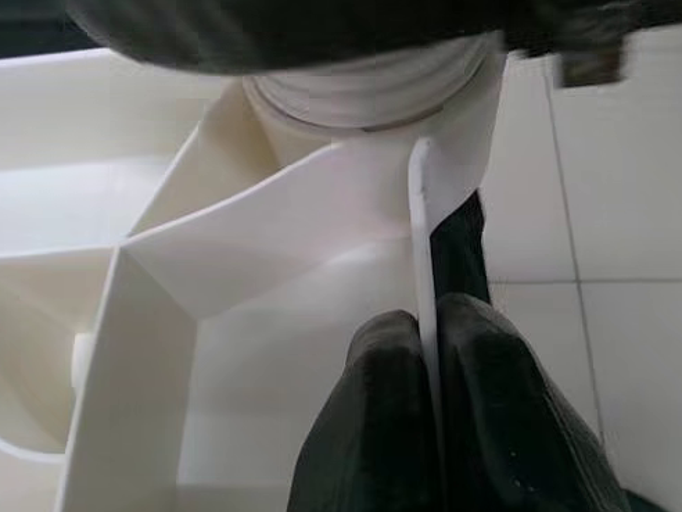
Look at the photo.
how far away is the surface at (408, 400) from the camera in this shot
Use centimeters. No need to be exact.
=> 7 centimeters
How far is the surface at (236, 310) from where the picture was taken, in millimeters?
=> 149 millimeters
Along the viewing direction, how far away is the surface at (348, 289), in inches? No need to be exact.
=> 6 inches
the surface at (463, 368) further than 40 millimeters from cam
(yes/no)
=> yes
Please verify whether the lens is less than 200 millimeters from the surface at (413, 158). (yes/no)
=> yes
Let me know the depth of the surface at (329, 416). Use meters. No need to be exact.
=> 0.07 meters
